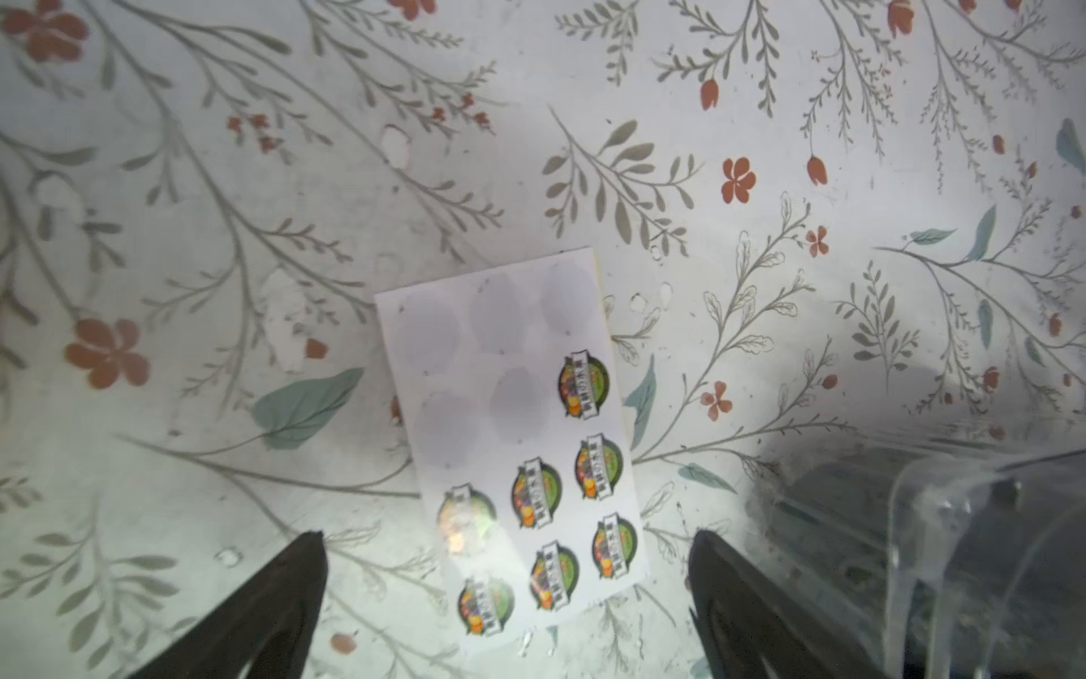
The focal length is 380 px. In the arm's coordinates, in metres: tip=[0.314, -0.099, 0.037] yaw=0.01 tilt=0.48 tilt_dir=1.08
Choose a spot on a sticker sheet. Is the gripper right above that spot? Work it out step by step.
Sticker sheet: pixel (504, 411)
Where the gripper would land: (494, 492)
Gap right in the picture ~ 0.003 m
Gap up in the picture ~ 0.025 m
Picture right, in the arm's axes = (cos(yaw), sin(yaw)) = (cos(0.01), sin(0.01)) = (1.000, 0.010)
Picture up, in the arm's axes = (-sin(yaw), cos(yaw)) = (-0.010, 1.000)
Move = gap right * picture right + gap up * picture up = 0.003 * (1.000, 0.010) + 0.025 * (-0.010, 1.000) = (0.003, 0.025) m
New position = tip + move = (0.314, -0.099) + (0.003, 0.025) = (0.317, -0.074) m
Distance to move = sqrt(0.003**2 + 0.025**2) = 0.025 m
Lined up (within 0.02 m)? 0.025 >= 0.02, so no
